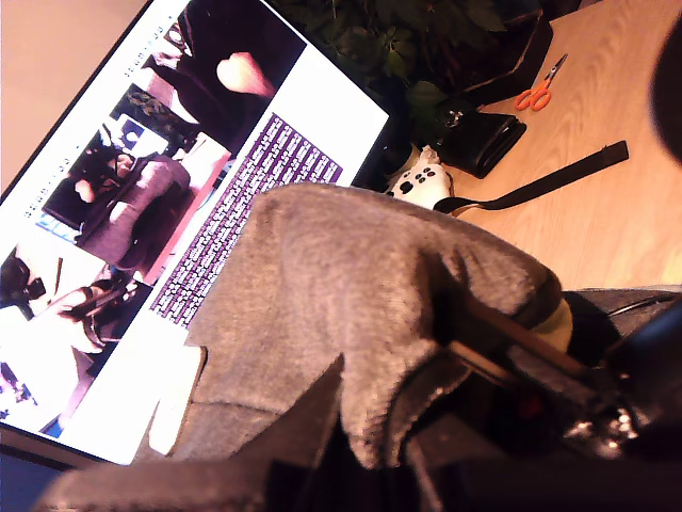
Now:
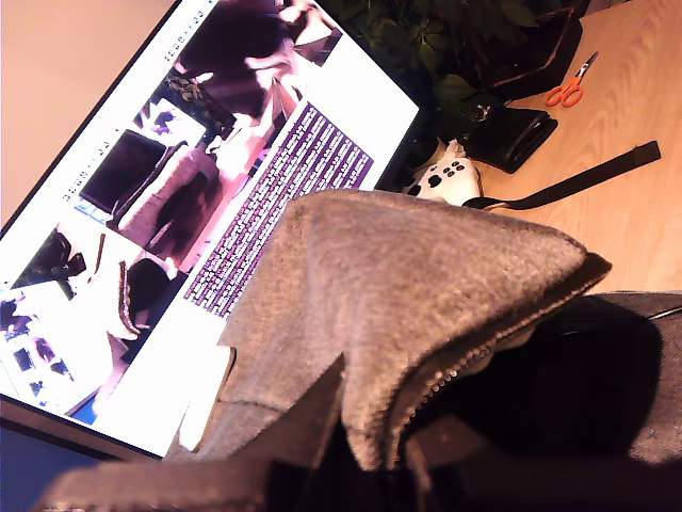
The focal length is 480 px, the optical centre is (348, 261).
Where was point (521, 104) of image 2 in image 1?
[493, 108]
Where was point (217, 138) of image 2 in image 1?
[180, 150]
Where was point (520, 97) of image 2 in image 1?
[492, 102]
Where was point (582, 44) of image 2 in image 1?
[552, 46]
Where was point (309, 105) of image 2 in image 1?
[274, 115]
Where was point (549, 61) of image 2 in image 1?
[517, 65]
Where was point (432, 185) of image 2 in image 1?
[403, 191]
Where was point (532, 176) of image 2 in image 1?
[500, 180]
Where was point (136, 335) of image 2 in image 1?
[102, 348]
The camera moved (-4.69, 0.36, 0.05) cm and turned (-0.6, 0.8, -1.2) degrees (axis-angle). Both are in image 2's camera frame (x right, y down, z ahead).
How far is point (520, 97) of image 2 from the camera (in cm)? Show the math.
Same point in image 1: (492, 102)
Lens distortion: small
With the camera's turn undone = (492, 102) rotated by (0.6, -0.8, 1.2) degrees = (489, 100)
Disparity in x = 489 − 520 = -31 px
Pixels from centre = 489 − 348 = 141 px
Depth = (focal length × move right − pixels from centre × move ahead) / disparity = (480 × (-4.69) − 141 × 0.05) / (-31) = (-2251.2 − 7.05) / (-31) = -2258.25 / (-31) = 72.8 cm
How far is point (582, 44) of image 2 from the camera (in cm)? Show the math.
Same point in image 1: (552, 46)
Lens distortion: small
With the camera's turn undone = (552, 46) rotated by (0.6, -0.8, 1.2) degrees = (550, 45)
Disparity in x = 550 − 582 = -32 px
Pixels from centre = 550 − 348 = 202 px
Depth = (focal length × move right − pixels from centre × move ahead) / disparity = (480 × (-4.69) − 202 × 0.05) / (-32) = (-2251.2 − 10.1) / (-32) = -2261.3 / (-32) = 70.7 cm
